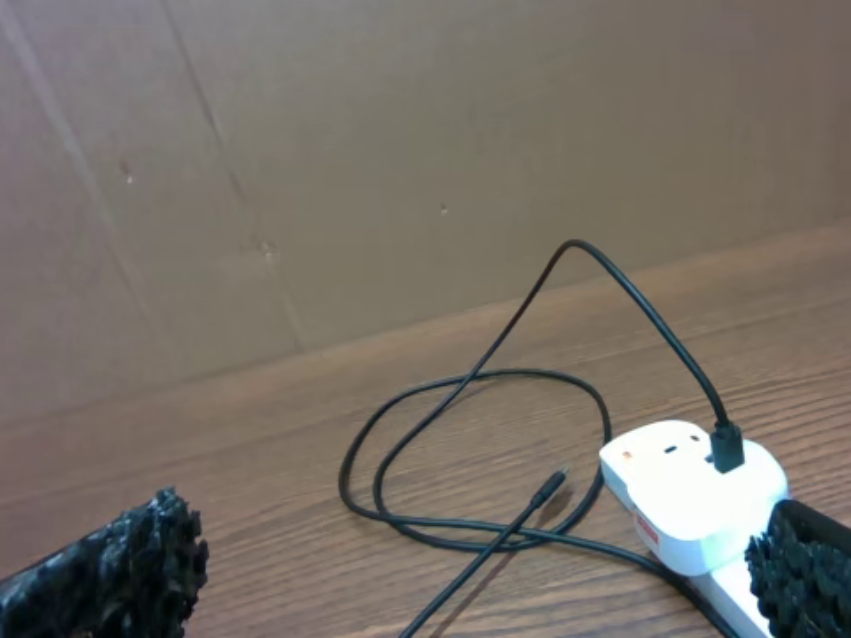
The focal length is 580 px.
For alignment with the power strip @ (699, 507), would you move the gripper left or right? Right.
tcp to the power strip @ (699, 507) along the approach axis, how far
(Unit: cm) 12.5 centimeters.
